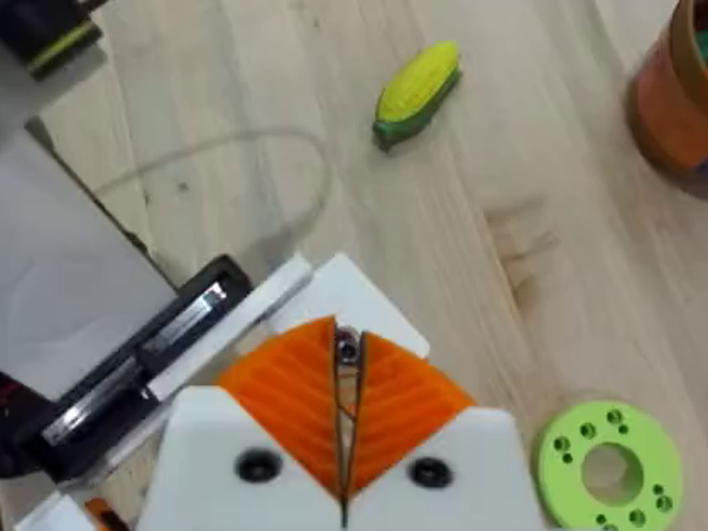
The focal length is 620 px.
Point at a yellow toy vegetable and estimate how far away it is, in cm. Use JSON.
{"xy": [413, 95], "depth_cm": 42.3}
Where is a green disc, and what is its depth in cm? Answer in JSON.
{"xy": [634, 513], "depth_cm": 38.2}
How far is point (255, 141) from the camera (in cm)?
44.6
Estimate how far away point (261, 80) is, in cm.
45.7
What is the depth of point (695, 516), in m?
0.393
